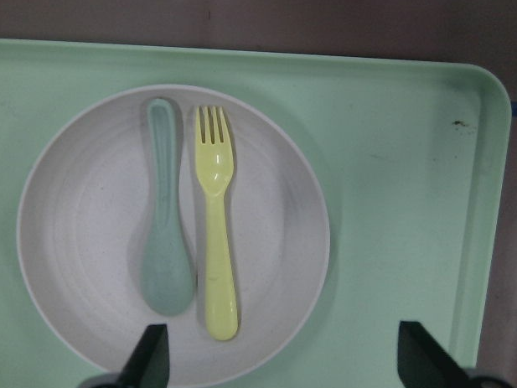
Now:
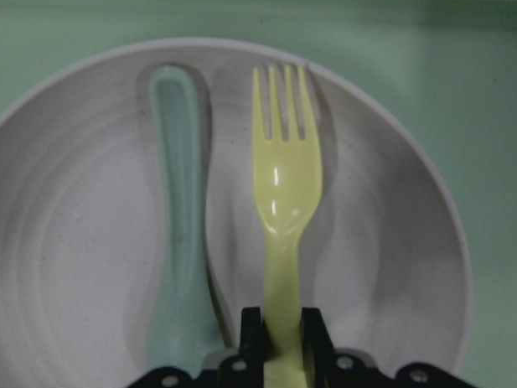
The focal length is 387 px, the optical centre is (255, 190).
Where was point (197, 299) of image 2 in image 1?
[173, 238]
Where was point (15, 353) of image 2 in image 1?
[58, 272]
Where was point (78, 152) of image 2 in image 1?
[104, 147]
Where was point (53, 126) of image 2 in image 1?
[91, 131]
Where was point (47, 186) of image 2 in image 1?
[84, 167]
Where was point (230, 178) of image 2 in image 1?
[194, 164]
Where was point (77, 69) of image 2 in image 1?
[108, 100]
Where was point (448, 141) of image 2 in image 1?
[324, 143]
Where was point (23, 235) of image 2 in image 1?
[68, 197]
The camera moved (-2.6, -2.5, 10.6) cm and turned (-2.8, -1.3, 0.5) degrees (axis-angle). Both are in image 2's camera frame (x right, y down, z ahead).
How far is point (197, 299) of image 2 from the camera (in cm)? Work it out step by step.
Match in image 1: (173, 238)
Lens distortion: small
With the camera's turn undone = (173, 238) rotated by (2.8, 1.3, -0.5) degrees = (183, 219)
Disparity in y = 219 − 299 = -80 px
Pixels from centre = 219 − 190 = 29 px
Depth = (focal length × move down − pixels from centre × move ahead) ÷ disparity = (387 × (-2.5) − 29 × 10.6) ÷ (-80) = (-967.5 − 307.4) ÷ (-80) = -1274.9 ÷ (-80) = 15.9 cm
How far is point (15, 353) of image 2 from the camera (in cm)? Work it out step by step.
Match in image 1: (58, 272)
Lens distortion: small
With the camera's turn undone = (58, 272) rotated by (2.8, 1.3, -0.5) degrees = (71, 253)
Disparity in y = 253 − 353 = -100 px
Pixels from centre = 253 − 190 = 63 px
Depth = (focal length × move down − pixels from centre × move ahead) ÷ disparity = (387 × (-2.5) − 63 × 10.6) ÷ (-100) = (-967.5 − 667.8) ÷ (-100) = -1635.3 ÷ (-100) = 16.4 cm
